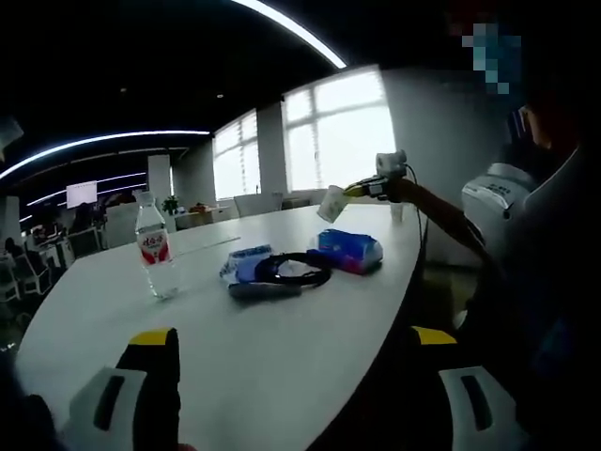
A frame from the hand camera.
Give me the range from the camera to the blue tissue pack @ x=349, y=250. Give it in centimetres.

roughly 35.8 cm

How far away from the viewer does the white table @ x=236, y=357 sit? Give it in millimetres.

roughly 159 mm

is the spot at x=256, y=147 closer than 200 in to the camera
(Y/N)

Y

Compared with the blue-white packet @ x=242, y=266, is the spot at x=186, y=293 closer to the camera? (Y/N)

Y

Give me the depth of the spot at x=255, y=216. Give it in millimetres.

roughly 1355 mm

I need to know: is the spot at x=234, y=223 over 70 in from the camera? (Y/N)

N

